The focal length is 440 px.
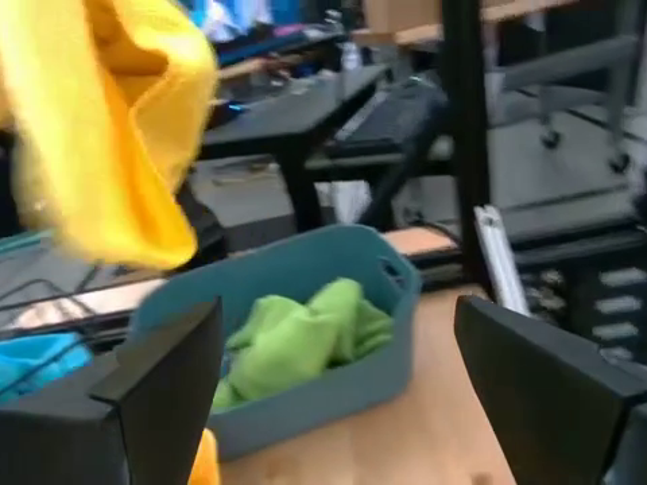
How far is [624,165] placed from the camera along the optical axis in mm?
2453

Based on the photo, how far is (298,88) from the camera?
4.244ft

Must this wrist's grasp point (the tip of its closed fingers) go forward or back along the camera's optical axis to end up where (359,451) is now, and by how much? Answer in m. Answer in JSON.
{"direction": "forward", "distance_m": 0.280}

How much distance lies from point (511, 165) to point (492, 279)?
250.4 centimetres

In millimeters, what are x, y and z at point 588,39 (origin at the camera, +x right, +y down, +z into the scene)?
(1332, -1021, 2253)

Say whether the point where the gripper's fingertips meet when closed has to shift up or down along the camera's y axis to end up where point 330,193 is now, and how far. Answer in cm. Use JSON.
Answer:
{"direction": "up", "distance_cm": 12.7}

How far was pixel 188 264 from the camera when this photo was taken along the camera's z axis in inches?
20.64

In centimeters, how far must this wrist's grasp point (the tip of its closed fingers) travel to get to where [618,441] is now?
6.1

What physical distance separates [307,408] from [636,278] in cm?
44.8

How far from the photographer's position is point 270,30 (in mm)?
1155

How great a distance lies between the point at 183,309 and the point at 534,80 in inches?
90.72

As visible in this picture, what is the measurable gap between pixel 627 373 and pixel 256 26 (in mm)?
1222

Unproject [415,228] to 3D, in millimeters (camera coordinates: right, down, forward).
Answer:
(146, -22, 702)

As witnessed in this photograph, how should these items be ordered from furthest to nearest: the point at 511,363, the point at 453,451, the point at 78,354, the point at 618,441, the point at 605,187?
1. the point at 605,187
2. the point at 78,354
3. the point at 453,451
4. the point at 511,363
5. the point at 618,441

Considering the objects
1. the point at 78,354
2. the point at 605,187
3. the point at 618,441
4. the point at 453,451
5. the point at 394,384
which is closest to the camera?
the point at 618,441

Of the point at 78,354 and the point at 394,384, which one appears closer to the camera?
the point at 394,384

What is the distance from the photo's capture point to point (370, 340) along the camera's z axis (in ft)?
1.436

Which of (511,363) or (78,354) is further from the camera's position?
(78,354)

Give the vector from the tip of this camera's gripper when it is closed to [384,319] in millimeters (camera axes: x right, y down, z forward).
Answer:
(58, 60, 345)

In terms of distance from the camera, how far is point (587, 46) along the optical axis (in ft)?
7.244

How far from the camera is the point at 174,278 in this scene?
0.479 meters

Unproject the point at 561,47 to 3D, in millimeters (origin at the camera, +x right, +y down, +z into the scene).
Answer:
(1232, -1010, 2315)

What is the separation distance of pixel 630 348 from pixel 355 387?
0.426m

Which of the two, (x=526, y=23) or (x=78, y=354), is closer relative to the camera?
(x=78, y=354)

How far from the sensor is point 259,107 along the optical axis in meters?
1.175

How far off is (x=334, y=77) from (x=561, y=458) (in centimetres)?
136.5

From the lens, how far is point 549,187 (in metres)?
2.406
